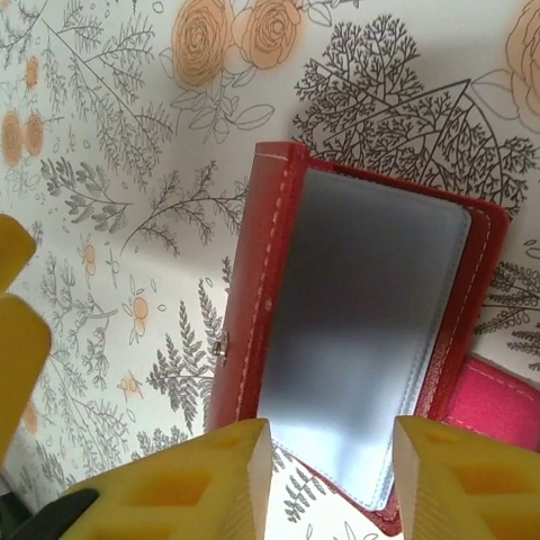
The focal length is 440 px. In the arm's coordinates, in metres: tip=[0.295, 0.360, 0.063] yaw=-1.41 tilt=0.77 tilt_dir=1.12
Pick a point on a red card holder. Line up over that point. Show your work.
Red card holder: at (452, 398)
Spot straight below the gripper: (412, 394)
Gap right in the picture ≈ 0.009 m
Gap up in the picture ≈ -0.002 m
Picture right, in the arm's axes = (cos(yaw), sin(yaw)) = (cos(-1.41), sin(-1.41)) = (0.160, -0.987)
Picture up, in the arm's axes = (-sin(yaw), cos(yaw)) = (0.987, 0.160)
Move = gap right × picture right + gap up × picture up = 0.009 × (0.160, -0.987) + (-0.002) × (0.987, 0.160) = (-0.001, -0.009) m
Goal = tip + move = (0.295, 0.360) + (-0.001, -0.009) = (0.294, 0.351) m
Distance to move = √((-0.001)² + (-0.009)²) = 0.009 m
Lined up before moving (within 0.02 m)? 0.009 < 0.02, so yes
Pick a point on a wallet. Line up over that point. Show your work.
Wallet: at (362, 275)
Spot straight below the gripper: (412, 394)
Gap right in the picture ≈ -0.011 m
Gap up in the picture ≈ 0.033 m
Picture right, in the arm's axes = (cos(yaw), sin(yaw)) = (cos(-1.41), sin(-1.41)) = (0.160, -0.987)
Picture up, in the arm's axes = (-sin(yaw), cos(yaw)) = (0.987, 0.160)
Move = gap right × picture right + gap up × picture up = -0.011 × (0.160, -0.987) + 0.033 × (0.987, 0.160) = (0.031, 0.016) m
Goal = tip + move = (0.295, 0.360) + (0.031, 0.016) = (0.326, 0.376) m
Distance to move = √(0.031² + 0.016²) = 0.035 m
Lined up before moving (within 0.02 m)? 0.035 ≥ 0.02, so no
